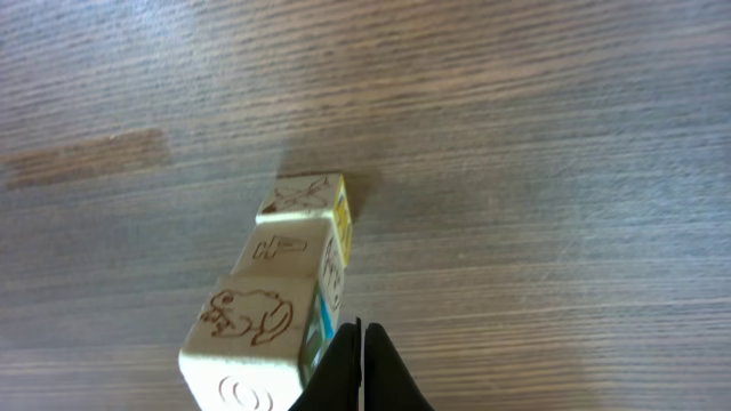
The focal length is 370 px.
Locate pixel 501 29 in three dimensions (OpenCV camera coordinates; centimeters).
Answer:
(4.7, -5.9, 12.4)

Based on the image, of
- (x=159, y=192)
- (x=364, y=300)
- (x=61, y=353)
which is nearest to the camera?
(x=159, y=192)

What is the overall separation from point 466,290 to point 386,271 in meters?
0.04

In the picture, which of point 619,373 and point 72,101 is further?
point 619,373

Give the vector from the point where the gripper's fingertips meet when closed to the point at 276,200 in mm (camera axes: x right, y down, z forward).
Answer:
(-33, -36, 52)

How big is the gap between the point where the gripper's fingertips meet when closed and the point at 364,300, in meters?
0.11

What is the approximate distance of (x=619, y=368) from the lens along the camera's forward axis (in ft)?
0.71

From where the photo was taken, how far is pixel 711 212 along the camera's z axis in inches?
6.17

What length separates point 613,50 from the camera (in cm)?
12.5

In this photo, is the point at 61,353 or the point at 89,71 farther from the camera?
the point at 61,353

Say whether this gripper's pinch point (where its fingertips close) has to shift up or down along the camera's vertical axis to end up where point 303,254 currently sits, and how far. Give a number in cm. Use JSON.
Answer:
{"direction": "up", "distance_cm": 1.9}

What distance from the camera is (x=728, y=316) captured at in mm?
189

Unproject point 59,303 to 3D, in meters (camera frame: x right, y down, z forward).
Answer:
(-0.185, 0.060, 0.224)

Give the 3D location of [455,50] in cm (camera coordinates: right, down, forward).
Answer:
(3.3, -5.4, 12.9)

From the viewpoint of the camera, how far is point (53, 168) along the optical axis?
0.17 metres

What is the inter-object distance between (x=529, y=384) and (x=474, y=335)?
6.2cm

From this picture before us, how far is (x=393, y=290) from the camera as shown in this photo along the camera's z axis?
0.20 m

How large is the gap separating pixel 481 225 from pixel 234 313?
4.49 inches

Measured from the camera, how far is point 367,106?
5.62 inches

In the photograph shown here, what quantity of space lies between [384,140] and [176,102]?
8.5cm

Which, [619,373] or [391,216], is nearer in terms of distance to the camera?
[391,216]

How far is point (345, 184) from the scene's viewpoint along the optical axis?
162mm

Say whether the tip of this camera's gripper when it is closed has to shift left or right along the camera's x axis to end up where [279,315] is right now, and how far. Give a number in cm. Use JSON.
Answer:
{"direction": "left", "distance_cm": 2.2}

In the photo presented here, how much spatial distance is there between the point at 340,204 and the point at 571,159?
3.73 inches

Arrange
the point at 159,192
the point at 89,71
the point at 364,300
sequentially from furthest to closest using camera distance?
1. the point at 364,300
2. the point at 159,192
3. the point at 89,71

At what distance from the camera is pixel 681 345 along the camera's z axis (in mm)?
203

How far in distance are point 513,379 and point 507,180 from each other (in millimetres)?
147
